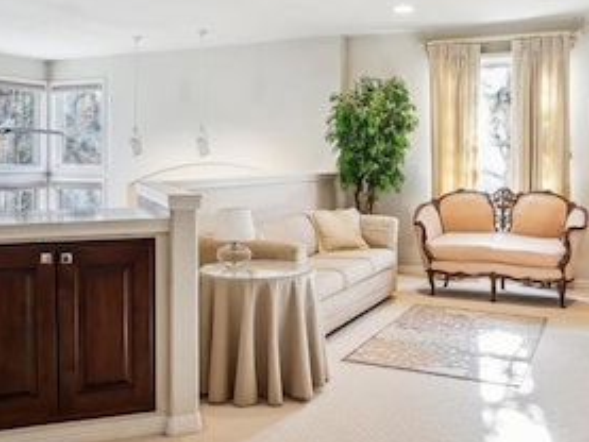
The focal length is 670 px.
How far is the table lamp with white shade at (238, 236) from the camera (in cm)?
364.5
